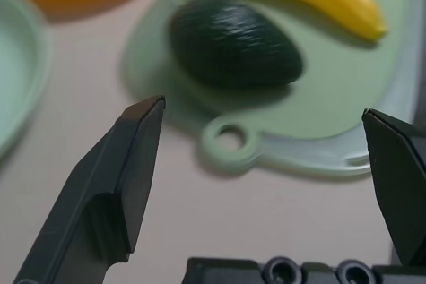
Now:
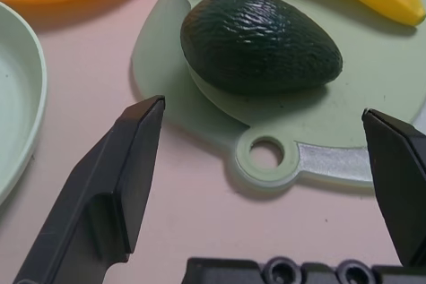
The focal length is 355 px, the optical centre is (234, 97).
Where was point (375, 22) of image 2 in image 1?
[342, 36]
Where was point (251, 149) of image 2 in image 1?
[219, 134]
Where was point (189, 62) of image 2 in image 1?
[170, 54]
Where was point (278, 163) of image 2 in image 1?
[240, 147]
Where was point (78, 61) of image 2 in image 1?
[75, 50]
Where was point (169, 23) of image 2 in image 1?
[159, 24]
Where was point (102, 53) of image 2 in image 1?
[97, 45]
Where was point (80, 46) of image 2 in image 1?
[77, 38]
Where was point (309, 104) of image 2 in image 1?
[274, 100]
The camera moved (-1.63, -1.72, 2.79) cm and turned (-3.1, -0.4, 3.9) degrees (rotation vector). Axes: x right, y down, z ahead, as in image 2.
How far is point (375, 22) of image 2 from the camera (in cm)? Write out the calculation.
Match in image 1: (342, 36)
Lens distortion: small
Without the rotation = (342, 36) rotated by (3.1, 0.4, -3.9) degrees = (341, 8)
Parallax in x = 341 - 375 = -34 px
Pixels from centre = 341 - 234 = 107 px
Depth = (focal length × move right - pixels from centre × move ahead) / parallax = (355 × (-1.63) - 107 × 2.79) / (-34) = (-578.65 - 298.53) / (-34) = -877.18 / (-34) = 25.8 cm
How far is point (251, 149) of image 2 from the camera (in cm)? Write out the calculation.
Match in image 1: (219, 134)
Lens distortion: small
Without the rotation = (219, 134) rotated by (3.1, 0.4, -3.9) degrees = (223, 116)
Parallax in y = 116 - 149 = -33 px
Pixels from centre = 116 - 97 = 19 px
Depth = (focal length × move down - pixels from centre × move ahead) / parallax = (355 × (-1.72) - 19 × 2.79) / (-33) = (-610.6 - 53.01) / (-33) = -663.61 / (-33) = 20.1 cm
